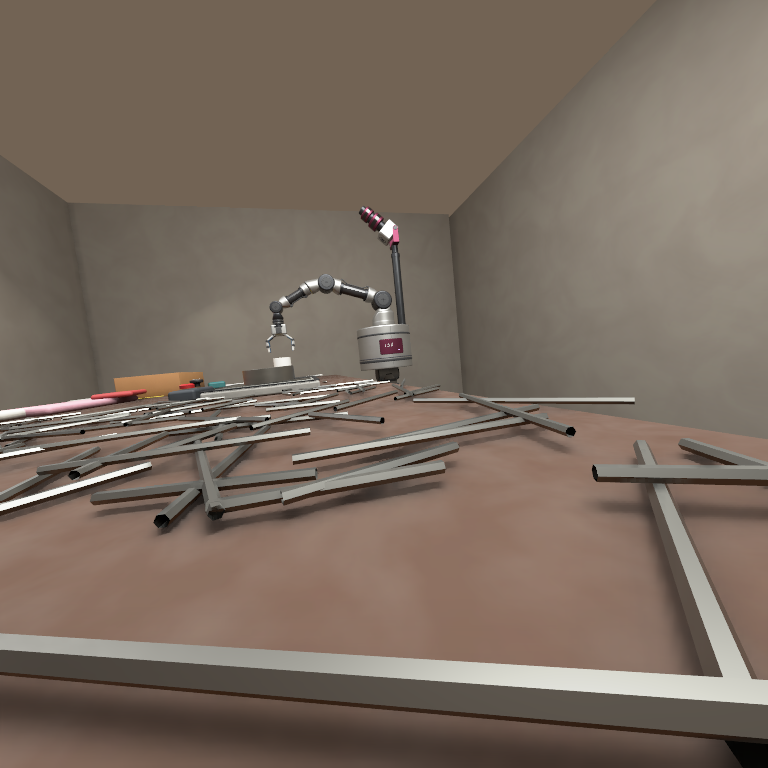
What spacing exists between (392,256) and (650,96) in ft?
5.84

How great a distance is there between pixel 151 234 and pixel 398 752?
4.34 meters

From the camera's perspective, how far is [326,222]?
3662mm

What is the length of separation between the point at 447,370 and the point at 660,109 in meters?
2.89

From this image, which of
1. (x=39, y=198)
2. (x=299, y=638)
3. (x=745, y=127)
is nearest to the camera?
(x=299, y=638)

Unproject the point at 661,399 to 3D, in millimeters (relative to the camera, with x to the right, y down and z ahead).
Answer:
(1772, 99, 1923)

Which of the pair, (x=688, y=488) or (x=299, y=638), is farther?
(x=688, y=488)

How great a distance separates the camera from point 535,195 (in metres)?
2.70

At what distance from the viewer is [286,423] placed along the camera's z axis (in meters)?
0.37

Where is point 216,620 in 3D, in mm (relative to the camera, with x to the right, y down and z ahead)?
(-47, 66, 84)

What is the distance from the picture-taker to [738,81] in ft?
4.77

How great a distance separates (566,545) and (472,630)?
0.159 ft

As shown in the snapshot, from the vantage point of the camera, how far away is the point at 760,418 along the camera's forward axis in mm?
1511

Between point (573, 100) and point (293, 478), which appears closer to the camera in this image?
point (293, 478)

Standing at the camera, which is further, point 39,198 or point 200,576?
point 39,198

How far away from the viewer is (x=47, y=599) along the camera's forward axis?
10.0 cm

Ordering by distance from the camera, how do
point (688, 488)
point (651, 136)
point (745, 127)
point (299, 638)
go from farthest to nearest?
point (651, 136) → point (745, 127) → point (688, 488) → point (299, 638)

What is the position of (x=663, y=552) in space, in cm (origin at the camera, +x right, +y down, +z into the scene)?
(8.7, 5.2, 9.3)

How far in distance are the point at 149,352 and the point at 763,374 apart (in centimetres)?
474.8

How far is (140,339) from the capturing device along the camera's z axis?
10.567ft

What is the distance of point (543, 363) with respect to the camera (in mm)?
2830

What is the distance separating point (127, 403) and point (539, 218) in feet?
10.63

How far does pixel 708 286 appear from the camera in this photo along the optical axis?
164.3 centimetres
